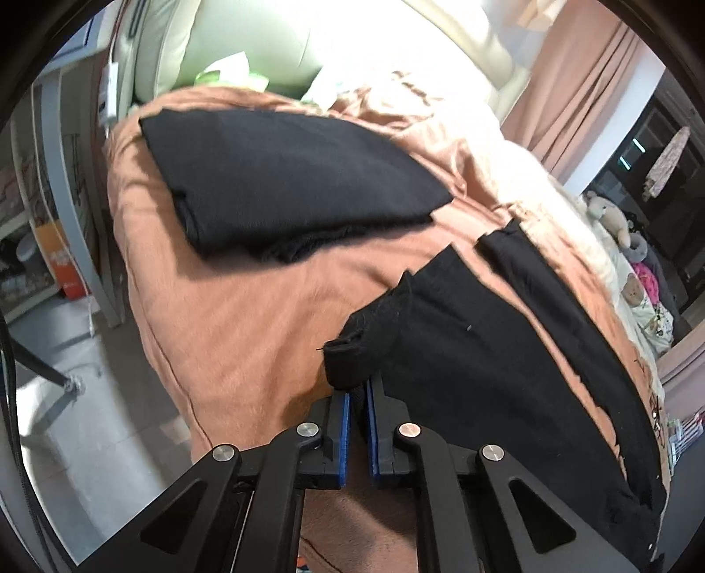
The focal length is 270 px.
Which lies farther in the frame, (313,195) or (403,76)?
(403,76)

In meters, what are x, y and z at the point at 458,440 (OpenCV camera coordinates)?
(0.066, 0.085, 0.145)

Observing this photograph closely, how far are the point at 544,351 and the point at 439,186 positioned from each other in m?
0.231

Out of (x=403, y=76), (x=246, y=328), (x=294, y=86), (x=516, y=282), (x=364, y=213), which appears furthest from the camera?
(x=294, y=86)

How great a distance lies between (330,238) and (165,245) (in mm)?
120

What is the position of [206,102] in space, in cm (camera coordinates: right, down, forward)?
(-20.7, -28.2, 25.7)

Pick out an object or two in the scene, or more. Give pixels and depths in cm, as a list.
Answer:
- pant cuff (347, 357): 10.3 cm

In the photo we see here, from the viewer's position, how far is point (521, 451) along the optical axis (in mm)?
158

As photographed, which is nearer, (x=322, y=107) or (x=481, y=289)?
(x=481, y=289)

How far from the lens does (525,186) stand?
70.2cm

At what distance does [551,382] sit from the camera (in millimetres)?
228

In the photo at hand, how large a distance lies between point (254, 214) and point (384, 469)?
0.146 metres

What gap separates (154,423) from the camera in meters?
0.409

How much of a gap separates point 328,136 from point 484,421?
1.103 ft

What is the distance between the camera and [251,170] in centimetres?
17.3

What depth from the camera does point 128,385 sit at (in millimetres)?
420

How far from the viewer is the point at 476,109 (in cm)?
53.9

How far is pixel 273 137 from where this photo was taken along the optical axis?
227 mm
